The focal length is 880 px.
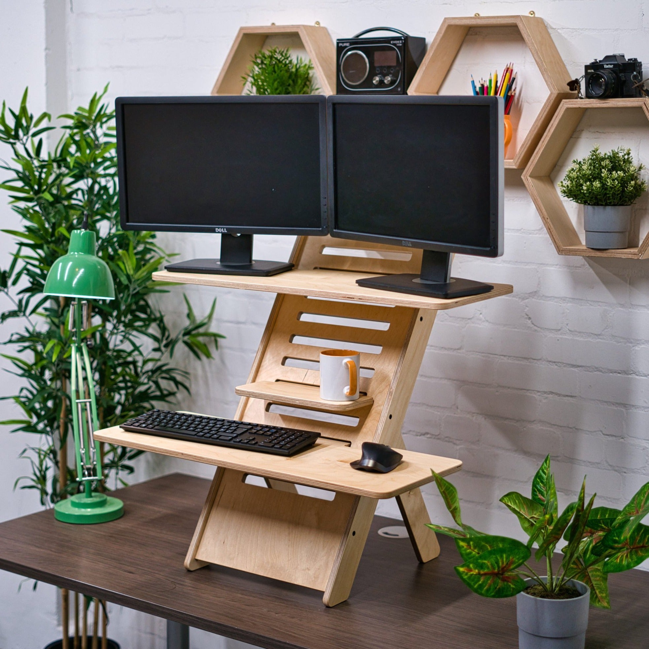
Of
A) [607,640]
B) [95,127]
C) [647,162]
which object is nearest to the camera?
[607,640]

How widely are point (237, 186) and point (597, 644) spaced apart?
4.14ft

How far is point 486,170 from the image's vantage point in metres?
1.71

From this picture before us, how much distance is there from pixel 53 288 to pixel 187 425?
0.48 m

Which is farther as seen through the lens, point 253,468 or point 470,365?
point 470,365

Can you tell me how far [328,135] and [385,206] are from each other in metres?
0.22

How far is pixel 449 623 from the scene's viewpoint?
5.69 ft

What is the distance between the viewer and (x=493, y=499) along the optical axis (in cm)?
230

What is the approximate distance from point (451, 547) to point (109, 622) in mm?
1424

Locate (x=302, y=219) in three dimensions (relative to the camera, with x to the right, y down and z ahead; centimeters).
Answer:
(-5, -25, 206)

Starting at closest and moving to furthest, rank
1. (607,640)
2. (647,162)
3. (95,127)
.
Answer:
(607,640)
(647,162)
(95,127)

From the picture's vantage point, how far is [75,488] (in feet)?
9.00

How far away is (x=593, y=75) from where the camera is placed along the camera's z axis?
193 cm

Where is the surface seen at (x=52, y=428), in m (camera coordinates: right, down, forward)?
(-0.86, 0.33, 2.77)

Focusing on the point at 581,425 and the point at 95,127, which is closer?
the point at 581,425

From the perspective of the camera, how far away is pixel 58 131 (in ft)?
9.70

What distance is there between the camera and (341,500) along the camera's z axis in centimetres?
188

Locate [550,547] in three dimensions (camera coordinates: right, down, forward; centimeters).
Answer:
(40, 40, 157)

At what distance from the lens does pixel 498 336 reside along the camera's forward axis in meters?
2.27

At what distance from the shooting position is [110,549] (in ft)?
6.81

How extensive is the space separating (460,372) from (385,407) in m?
0.49

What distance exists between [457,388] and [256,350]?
588 mm

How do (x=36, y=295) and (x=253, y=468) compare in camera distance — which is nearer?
(x=253, y=468)
